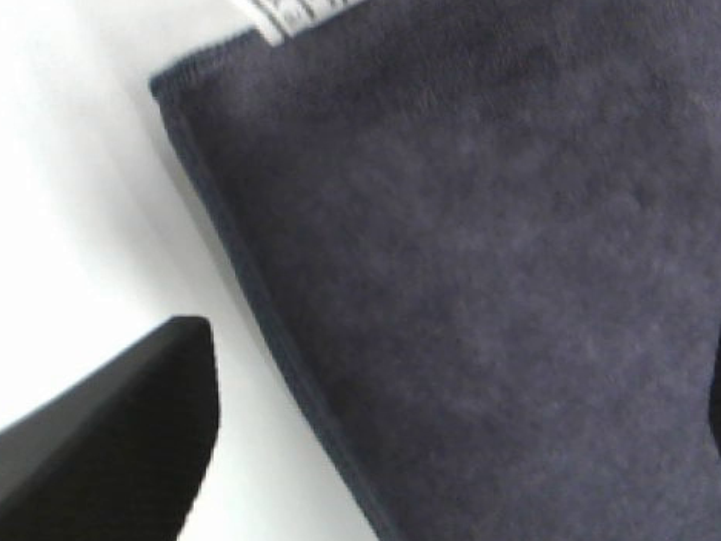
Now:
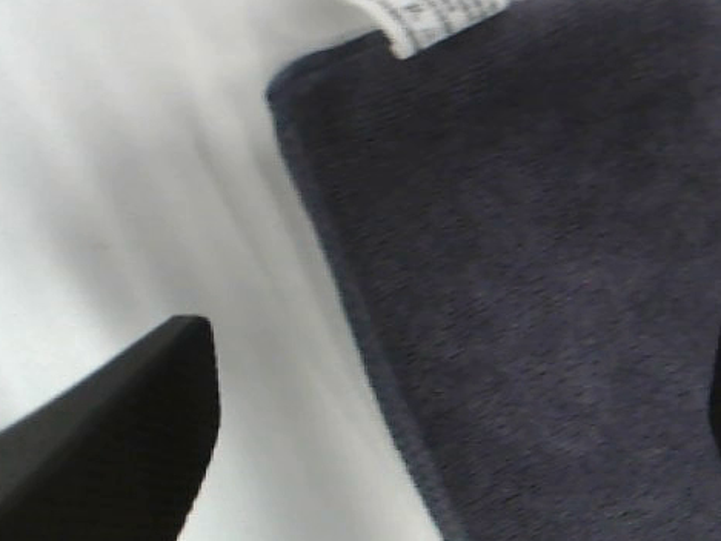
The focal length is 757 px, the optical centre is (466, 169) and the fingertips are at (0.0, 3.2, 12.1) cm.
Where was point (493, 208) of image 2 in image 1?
[381, 183]
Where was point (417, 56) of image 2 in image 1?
[287, 42]
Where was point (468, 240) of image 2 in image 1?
[359, 214]
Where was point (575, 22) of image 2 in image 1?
out of view
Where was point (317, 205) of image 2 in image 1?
[212, 192]
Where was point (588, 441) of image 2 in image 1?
[489, 400]
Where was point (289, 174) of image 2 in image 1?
[183, 162]
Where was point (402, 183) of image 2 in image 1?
[292, 165]
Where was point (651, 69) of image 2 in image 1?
[514, 42]
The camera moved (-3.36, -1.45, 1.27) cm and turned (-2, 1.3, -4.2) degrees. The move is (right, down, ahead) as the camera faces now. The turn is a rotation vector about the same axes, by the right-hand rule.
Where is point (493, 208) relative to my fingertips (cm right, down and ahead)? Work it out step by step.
Same point in image 1: (381, 183)
Lens distortion: small
With the camera's turn undone = (381, 183) rotated by (2, -1.3, 4.2) degrees = (364, 150)
Parallax in x = 364 - 493 = -129 px
Pixels from centre = 364 - 466 = -102 px
Depth = (focal length * move right - pixels from centre * move ahead) / parallax = (757 * (-3.36) - (-102) * 1.27) / (-129) = (-2543.52 - (-129.54)) / (-129) = -2413.98 / (-129) = 18.7 cm
Right of the camera = (x - centre x) * depth / focal length = (493 - 466) * 18.7 / 757 = 0.7 cm
Down from the camera = (y - centre y) * depth / focal length = (208 - 169) * 18.7 / 757 = 1.0 cm
Offset = (right, down, depth) - fingertips = (0.7, 1.0, 18.7) - (0.0, 3.2, 12.1) = (0.7, -2.2, 6.6) cm
Between the fingers? no
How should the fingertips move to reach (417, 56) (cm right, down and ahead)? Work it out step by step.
Same point in image 1: (287, 42)
Lens distortion: small
With the camera's turn undone = (287, 42) rotated by (2, -1.3, 4.2) degrees = (278, 0)
Parallax in x = 278 - 417 = -139 px
Pixels from centre = 278 - 466 = -188 px
Depth = (focal length * move right - pixels from centre * move ahead) / parallax = (757 * (-3.36) - (-188) * 1.27) / (-139) = (-2543.52 - (-238.76)) / (-139) = -2304.76 / (-139) = 16.6 cm
Right of the camera = (x - centre x) * depth / focal length = (417 - 466) * 16.6 / 757 = -1.1 cm
Down from the camera = (y - centre y) * depth / focal length = (56 - 169) * 16.6 / 757 = -2.5 cm
Offset = (right, down, depth) - fingertips = (-1.1, -2.5, 16.6) - (0.0, 3.2, 12.1) = (-1.1, -5.7, 4.5) cm
Between the fingers? no
